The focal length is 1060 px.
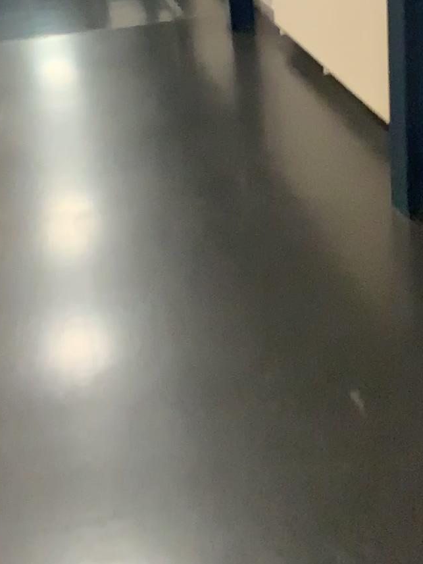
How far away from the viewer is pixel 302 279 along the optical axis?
3.20 m

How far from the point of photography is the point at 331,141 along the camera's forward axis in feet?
14.3

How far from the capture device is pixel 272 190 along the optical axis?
3878 millimetres

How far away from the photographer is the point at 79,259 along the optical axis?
3464 millimetres

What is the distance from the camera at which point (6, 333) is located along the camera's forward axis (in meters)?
3.05

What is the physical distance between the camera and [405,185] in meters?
3.48

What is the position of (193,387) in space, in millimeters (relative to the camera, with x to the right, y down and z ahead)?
(-47, 265, 2691)

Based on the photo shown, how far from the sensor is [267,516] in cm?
220

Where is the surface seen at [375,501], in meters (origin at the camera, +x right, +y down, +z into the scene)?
(0.33, 0.44, 2.21)

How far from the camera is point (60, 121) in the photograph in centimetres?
489

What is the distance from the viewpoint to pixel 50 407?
266cm
